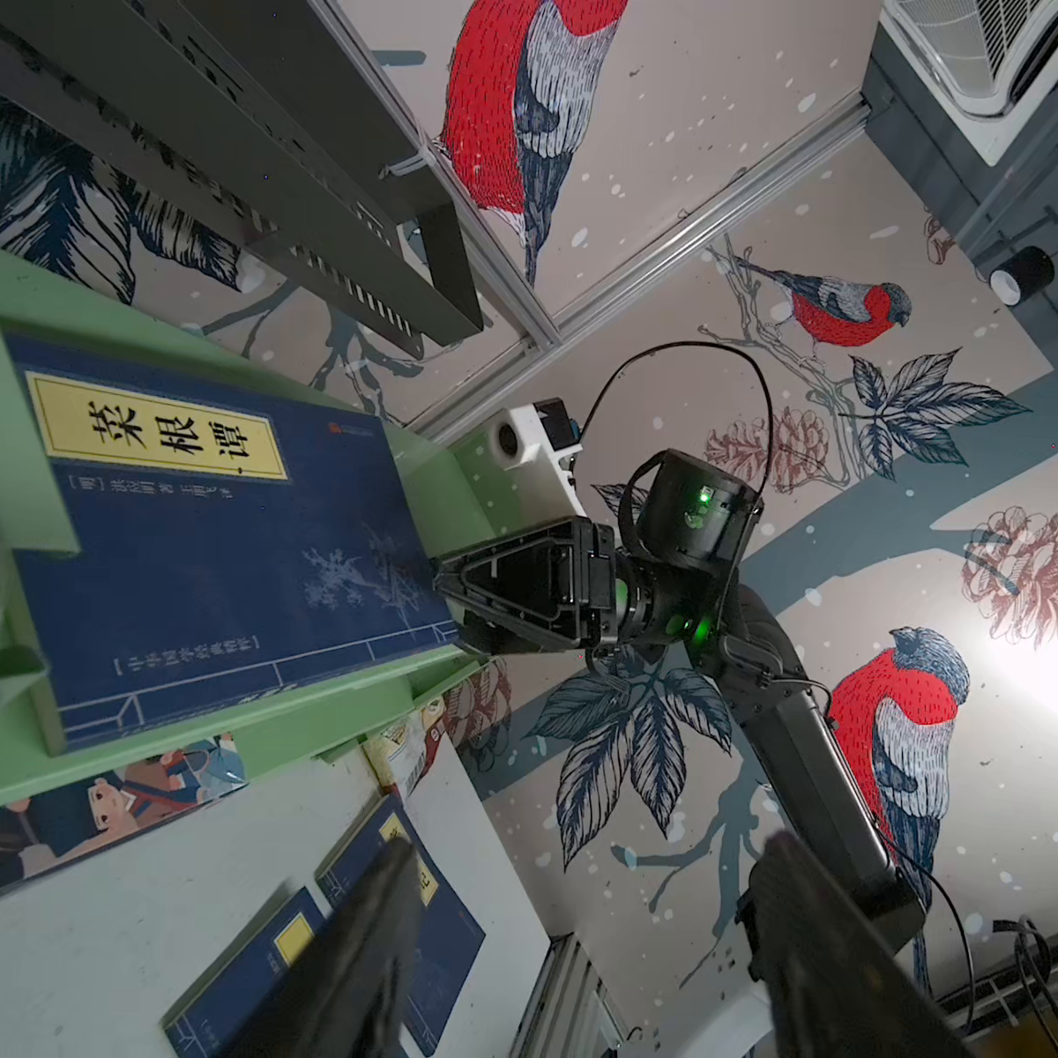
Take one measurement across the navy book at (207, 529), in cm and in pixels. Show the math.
True size ≈ 12.6 cm
Opposite edges: (162, 370), (255, 698)
Size in the image = √((255 - 162)² + (698 - 370)²) = 341 px
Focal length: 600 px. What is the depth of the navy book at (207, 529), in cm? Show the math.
Depth = focal length × true size / size in the image = 600 × 12.6 / 341 = 22.2 cm
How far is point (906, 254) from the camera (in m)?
0.805
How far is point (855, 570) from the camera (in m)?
0.799
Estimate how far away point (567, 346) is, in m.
0.907
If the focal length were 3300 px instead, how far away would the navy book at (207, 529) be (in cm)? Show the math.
Depth = focal length × true size / size in the image = 3300 × 12.6 / 341 = 121.9 cm
